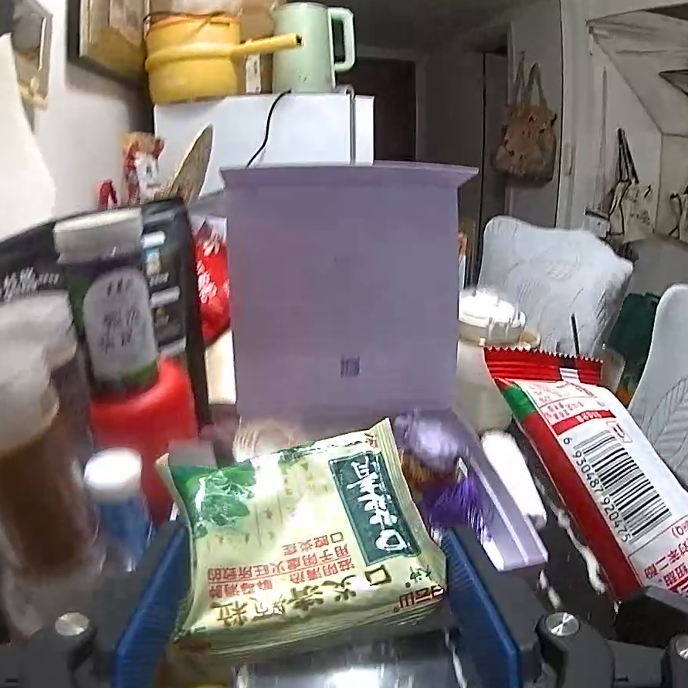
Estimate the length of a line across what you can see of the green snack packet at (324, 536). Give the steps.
Actual span ≈ 5.9 cm
Edge pixels: (191, 559), (421, 520)
Apparent span = √((421 − 191)² + (559 − 520)²) = 233 px
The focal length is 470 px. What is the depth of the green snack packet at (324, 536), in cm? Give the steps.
Depth = focal length × actual span / apparent span = 470 × 5.9 / 233 = 11.9 cm
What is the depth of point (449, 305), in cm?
44.9
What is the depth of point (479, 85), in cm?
260.8
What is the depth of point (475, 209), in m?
3.053
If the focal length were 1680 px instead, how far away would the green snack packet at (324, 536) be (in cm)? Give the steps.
Depth = focal length × actual span / apparent span = 1680 × 5.9 / 233 = 42.5 cm
